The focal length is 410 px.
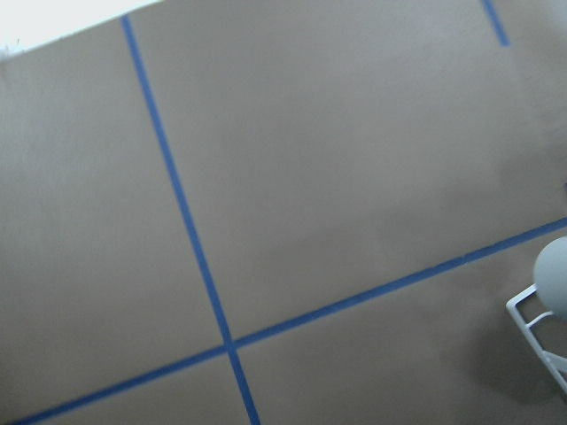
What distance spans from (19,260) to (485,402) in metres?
0.53

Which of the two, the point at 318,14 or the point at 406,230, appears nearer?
the point at 406,230

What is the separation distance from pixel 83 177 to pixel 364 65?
13.73 inches

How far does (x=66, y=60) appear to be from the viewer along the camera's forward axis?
491mm

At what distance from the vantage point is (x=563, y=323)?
0.43 meters

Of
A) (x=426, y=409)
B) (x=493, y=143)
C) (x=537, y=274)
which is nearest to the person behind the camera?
(x=537, y=274)

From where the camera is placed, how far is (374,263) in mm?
450

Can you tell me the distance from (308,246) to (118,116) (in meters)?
0.27

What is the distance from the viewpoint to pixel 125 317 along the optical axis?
0.46 meters

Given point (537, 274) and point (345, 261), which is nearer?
point (537, 274)

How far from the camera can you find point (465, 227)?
450 mm

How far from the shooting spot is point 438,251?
44.9cm

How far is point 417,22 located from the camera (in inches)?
18.81

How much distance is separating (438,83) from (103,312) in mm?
456

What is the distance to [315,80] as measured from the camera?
476 millimetres

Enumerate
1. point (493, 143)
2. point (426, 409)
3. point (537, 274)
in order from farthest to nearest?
point (493, 143), point (426, 409), point (537, 274)

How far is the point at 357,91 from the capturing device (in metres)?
0.47

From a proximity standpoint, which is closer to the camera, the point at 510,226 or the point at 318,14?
the point at 510,226

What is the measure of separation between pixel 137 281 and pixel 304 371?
20.8cm

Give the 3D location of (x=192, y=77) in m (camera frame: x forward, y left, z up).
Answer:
(0.482, 0.107, 0.161)

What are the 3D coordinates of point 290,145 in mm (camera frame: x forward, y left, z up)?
(469, -7, 79)

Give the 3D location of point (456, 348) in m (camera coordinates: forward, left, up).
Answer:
(0.436, -0.183, -0.142)

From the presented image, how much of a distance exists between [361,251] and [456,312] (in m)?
0.12
